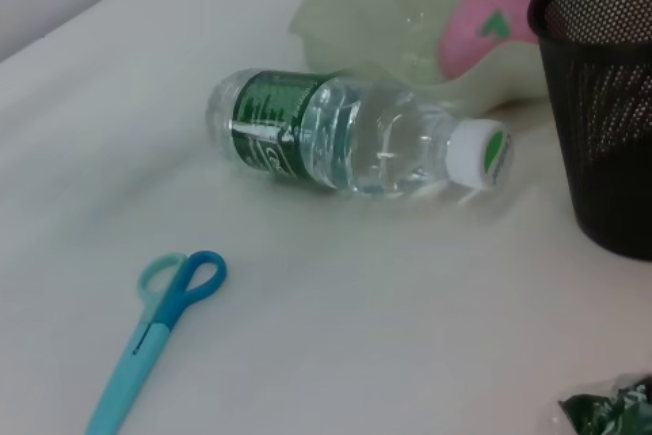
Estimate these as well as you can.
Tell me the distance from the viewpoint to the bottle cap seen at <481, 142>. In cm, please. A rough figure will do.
37 cm

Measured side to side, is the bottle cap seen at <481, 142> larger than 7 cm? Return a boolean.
False

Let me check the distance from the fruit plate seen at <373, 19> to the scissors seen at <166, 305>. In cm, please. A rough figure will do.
25 cm

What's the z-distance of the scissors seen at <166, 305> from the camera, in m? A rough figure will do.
0.43 m

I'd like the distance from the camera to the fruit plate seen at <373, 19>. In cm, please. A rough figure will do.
54 cm

